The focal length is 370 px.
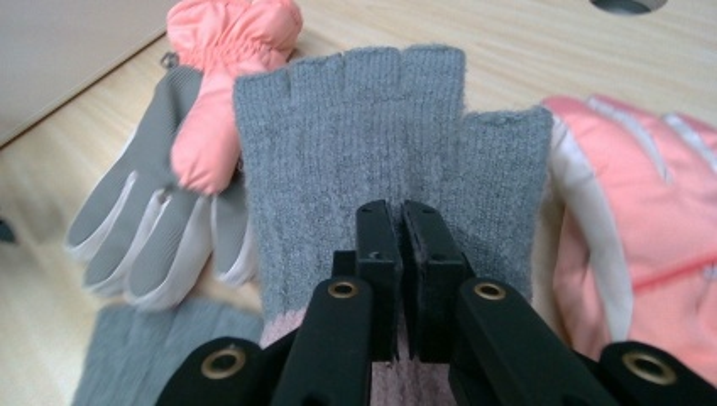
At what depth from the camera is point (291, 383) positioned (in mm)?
49

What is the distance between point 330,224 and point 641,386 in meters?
0.089

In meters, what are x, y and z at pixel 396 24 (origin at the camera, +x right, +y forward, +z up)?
(0.030, 0.281, 0.137)

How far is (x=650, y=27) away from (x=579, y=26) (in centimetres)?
4.1

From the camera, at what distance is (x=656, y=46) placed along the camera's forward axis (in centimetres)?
22.9

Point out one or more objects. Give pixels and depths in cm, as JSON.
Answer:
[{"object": "coral padded glove", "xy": [643, 229], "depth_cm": 12.7}]

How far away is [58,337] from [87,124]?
16.7cm

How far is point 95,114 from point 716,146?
0.389 metres

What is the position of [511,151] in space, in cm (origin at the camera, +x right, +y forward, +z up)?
(4.8, 11.6, 1.6)

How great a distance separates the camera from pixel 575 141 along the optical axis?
151 millimetres

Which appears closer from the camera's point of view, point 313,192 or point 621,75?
point 313,192

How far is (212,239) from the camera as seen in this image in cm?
19.8

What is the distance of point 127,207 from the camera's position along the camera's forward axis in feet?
0.655

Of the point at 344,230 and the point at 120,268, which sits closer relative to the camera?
the point at 344,230

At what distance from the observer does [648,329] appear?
0.120m

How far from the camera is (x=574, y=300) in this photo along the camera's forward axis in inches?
5.68

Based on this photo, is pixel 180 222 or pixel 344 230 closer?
pixel 344 230

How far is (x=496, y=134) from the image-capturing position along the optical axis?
0.118 metres
